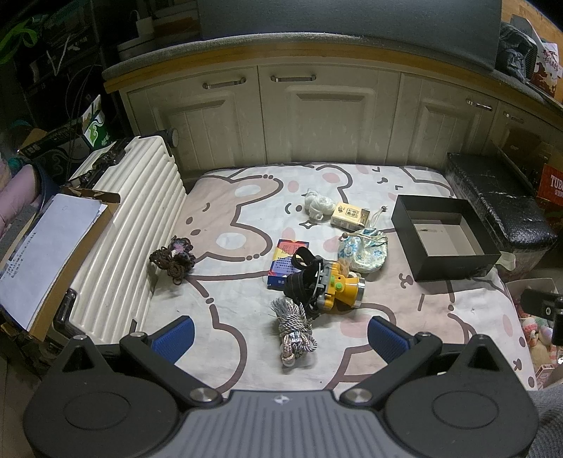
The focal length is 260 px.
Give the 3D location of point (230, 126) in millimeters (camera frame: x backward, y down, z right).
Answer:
(-573, -339, -123)

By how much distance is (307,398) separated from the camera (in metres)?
0.06

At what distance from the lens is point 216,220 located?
0.58 metres

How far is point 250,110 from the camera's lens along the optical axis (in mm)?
541

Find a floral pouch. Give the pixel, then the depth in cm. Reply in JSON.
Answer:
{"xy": [364, 250], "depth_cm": 47.1}

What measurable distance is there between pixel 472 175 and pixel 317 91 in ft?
1.42

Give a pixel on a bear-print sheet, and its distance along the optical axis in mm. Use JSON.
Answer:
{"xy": [246, 226], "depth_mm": 566}

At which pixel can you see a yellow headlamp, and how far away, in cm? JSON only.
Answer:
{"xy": [331, 284], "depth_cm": 39.7}

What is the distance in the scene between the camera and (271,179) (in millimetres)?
658

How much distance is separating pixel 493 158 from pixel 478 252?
370mm

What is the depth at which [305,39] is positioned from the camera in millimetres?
378

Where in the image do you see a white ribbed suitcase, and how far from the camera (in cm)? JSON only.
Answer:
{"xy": [130, 226], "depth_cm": 41.4}

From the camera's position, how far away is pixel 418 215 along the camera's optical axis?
53.6 centimetres

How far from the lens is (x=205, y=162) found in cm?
65.1

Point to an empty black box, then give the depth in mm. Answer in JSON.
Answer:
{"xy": [445, 238], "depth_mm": 503}

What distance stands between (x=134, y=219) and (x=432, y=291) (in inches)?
21.96

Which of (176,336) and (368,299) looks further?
(368,299)

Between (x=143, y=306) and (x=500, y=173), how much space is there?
0.93 meters

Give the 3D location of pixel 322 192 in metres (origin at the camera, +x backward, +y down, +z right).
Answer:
(-0.617, -0.179, 0.099)

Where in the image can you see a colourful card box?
(287,262)

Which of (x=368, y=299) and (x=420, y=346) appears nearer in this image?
(x=420, y=346)

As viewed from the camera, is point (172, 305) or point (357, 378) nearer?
point (357, 378)

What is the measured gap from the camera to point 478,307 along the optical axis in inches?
15.95
